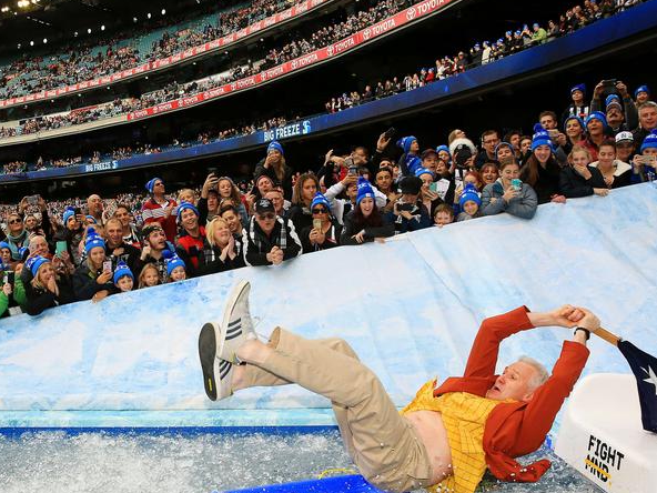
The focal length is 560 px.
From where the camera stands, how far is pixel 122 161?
2658 centimetres

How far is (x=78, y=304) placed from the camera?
3.82 m

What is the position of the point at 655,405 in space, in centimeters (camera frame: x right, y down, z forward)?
(118, 58, 201)

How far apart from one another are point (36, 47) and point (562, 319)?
39.5m

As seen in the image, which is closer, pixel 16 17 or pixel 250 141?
pixel 250 141

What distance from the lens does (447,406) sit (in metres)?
2.15

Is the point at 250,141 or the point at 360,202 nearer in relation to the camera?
the point at 360,202

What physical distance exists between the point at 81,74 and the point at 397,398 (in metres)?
32.0

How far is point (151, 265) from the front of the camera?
12.9 ft

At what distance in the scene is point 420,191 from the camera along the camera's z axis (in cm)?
422

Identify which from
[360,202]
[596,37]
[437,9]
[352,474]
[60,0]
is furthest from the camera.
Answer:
[60,0]

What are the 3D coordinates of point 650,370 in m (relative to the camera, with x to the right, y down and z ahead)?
(1.14, 0.44, 1.97)

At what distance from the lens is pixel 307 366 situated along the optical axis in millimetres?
1904

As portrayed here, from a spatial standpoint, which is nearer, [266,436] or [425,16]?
[266,436]

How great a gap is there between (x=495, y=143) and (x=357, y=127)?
1349 centimetres

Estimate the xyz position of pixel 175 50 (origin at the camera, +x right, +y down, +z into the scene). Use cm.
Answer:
(-731, -938, 2715)

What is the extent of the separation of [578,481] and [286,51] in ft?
70.0

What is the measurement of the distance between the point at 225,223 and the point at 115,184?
26.9m

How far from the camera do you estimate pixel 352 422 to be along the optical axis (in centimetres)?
197

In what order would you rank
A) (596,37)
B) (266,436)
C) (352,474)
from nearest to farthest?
(352,474) → (266,436) → (596,37)

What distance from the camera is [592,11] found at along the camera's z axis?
36.1ft

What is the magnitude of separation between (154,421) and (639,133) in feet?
14.9

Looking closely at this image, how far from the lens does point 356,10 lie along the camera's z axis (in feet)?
66.7
